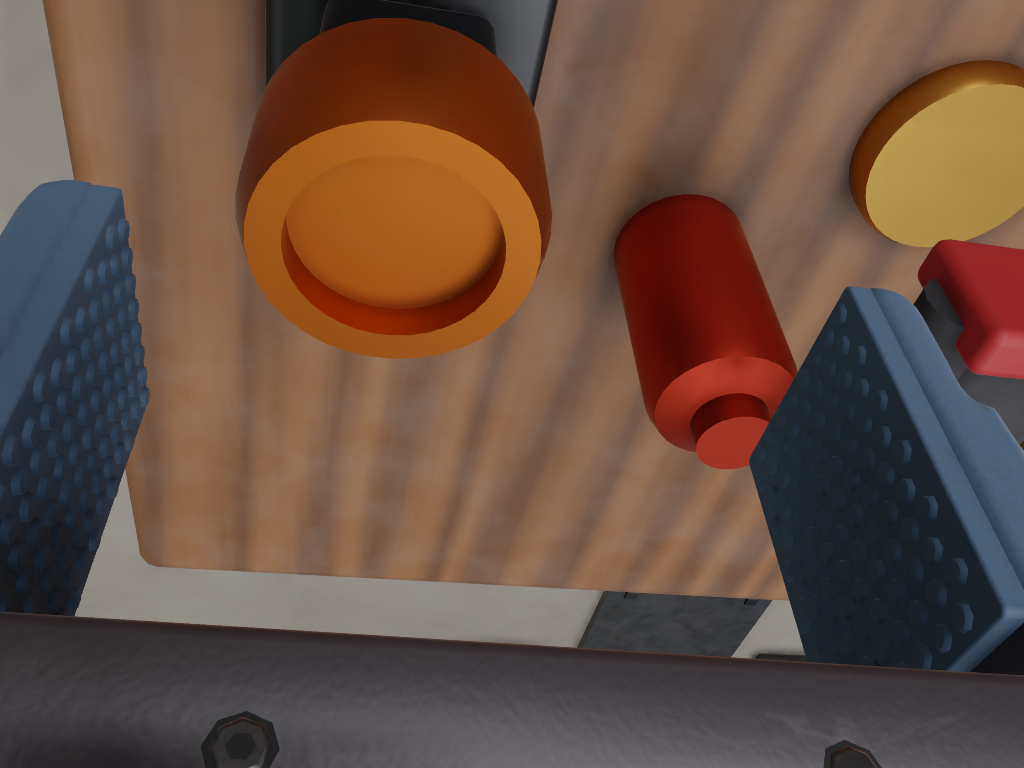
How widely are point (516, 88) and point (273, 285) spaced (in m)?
0.111

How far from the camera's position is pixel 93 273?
10.1cm

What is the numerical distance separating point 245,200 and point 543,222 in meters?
0.098

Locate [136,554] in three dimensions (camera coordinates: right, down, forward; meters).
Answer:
(-0.859, 0.390, 2.081)

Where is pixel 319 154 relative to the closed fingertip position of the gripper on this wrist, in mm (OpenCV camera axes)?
(-55, -65, 150)

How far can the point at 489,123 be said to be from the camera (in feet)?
0.946

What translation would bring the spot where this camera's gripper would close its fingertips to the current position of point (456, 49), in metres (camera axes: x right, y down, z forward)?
(-0.015, -0.107, 0.176)

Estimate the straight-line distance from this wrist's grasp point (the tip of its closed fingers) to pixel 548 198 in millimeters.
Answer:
192

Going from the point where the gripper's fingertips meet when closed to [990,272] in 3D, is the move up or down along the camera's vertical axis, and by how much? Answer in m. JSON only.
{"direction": "up", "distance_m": 0.025}

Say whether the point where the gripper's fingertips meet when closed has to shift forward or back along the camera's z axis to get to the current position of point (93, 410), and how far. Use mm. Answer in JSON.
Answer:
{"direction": "back", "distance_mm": 23}

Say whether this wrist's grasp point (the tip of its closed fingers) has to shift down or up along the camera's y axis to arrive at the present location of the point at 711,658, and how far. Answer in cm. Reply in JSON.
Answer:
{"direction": "down", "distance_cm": 2.7}

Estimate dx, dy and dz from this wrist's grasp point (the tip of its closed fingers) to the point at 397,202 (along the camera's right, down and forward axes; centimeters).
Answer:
(-3.5, -5.7, 18.2)

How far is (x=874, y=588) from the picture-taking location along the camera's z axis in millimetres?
111

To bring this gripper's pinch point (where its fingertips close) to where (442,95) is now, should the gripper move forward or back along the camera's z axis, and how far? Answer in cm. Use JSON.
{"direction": "forward", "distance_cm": 15.2}

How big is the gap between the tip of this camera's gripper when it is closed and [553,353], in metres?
0.426

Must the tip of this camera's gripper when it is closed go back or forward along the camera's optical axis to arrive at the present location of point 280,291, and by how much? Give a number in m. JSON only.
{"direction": "forward", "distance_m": 0.187}

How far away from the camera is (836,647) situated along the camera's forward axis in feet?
0.388

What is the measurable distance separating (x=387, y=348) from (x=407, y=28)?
0.369 ft

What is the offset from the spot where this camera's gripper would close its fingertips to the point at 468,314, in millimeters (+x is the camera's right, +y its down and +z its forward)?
(-12, -20, 201)

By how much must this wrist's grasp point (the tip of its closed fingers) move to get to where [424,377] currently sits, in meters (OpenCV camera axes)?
(-0.050, 0.002, 0.434)
